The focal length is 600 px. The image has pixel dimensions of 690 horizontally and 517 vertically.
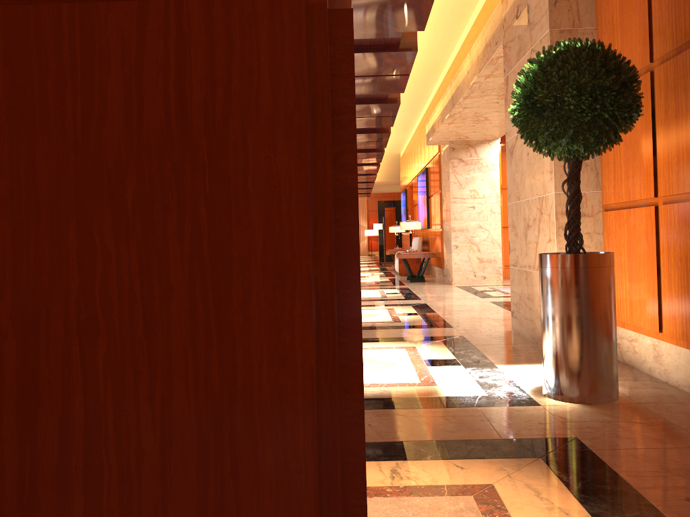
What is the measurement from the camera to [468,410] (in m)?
3.05

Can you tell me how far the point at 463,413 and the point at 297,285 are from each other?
8.75 ft

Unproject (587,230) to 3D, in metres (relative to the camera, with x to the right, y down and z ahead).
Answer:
(1.76, -0.03, 4.33)

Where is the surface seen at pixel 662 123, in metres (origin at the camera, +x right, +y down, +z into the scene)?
(1.82, -0.64, 3.41)

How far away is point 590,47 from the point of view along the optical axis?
3134 mm

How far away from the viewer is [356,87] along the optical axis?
9337 mm

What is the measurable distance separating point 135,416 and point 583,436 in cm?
250

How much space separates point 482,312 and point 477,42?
3118mm

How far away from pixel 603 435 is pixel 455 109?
6.53 metres

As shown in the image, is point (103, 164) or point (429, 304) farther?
point (429, 304)

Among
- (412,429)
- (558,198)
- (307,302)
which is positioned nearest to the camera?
(307,302)

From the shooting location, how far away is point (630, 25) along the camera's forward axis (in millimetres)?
3771

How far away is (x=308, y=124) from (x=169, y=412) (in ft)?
1.00

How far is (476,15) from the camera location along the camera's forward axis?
8489 millimetres

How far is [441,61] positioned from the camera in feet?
36.4

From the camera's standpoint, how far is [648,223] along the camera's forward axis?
11.8 ft

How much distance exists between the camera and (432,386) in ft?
11.8

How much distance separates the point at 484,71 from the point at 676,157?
368cm

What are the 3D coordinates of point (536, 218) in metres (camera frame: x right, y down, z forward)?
(1.53, -0.13, 4.77)

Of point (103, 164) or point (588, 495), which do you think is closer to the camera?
point (103, 164)

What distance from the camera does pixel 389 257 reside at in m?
24.3

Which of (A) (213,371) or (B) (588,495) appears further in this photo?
(B) (588,495)

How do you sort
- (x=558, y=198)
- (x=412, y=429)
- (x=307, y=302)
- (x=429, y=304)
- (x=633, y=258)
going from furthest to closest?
1. (x=429, y=304)
2. (x=558, y=198)
3. (x=633, y=258)
4. (x=412, y=429)
5. (x=307, y=302)
